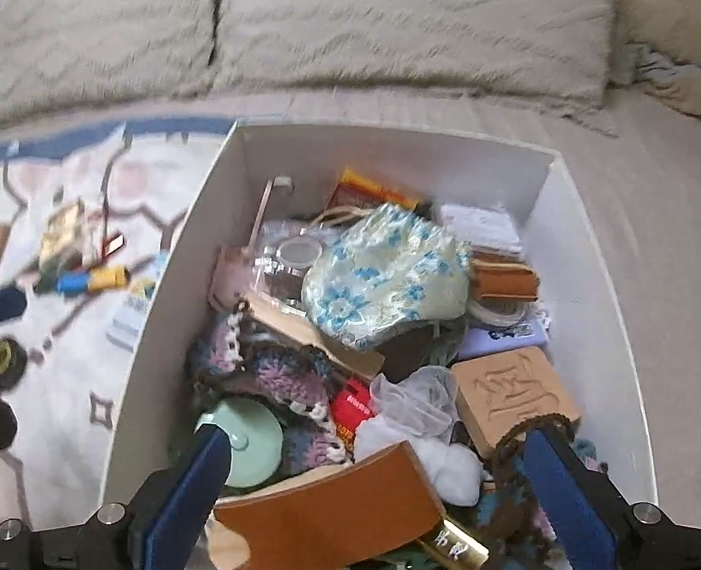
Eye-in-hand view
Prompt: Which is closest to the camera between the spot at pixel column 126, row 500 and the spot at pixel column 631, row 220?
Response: The spot at pixel column 126, row 500.

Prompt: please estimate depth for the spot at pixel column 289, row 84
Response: Approx. 22.2 in.

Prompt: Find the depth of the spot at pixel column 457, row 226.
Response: Approx. 12.1 in.

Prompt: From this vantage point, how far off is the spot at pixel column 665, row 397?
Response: Approx. 11.0 in.

